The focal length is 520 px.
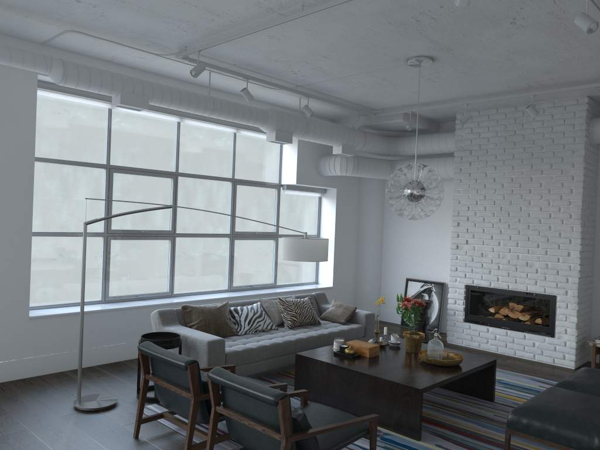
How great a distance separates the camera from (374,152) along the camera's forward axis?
791cm

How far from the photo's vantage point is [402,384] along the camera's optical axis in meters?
3.99

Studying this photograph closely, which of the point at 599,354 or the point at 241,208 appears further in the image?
the point at 241,208

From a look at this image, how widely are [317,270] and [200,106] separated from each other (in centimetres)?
385

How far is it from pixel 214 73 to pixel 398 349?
3.55m

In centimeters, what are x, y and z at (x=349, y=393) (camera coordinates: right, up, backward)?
(41, -141, -434)

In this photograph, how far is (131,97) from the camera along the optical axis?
196 inches

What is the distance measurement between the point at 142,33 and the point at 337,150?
135 inches

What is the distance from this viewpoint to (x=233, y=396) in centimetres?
313

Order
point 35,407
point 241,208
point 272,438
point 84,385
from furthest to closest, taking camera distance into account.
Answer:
1. point 241,208
2. point 84,385
3. point 35,407
4. point 272,438

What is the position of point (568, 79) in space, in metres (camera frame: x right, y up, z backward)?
(2.82, 1.53, -5.47)

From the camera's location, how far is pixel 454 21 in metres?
4.05

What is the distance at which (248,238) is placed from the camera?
292 inches

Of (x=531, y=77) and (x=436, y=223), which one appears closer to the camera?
(x=531, y=77)

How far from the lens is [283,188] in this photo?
309 inches

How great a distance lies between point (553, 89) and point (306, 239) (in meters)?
3.35

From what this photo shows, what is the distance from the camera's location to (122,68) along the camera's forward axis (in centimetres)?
562

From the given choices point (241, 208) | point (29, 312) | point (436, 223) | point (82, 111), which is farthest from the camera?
point (241, 208)

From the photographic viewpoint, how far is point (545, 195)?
640cm

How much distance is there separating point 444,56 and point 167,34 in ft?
8.37

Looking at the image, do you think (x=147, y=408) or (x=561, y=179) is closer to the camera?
(x=147, y=408)

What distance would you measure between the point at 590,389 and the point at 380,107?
4.46 metres

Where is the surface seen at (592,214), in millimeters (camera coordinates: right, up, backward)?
(3627, 134, -6439)
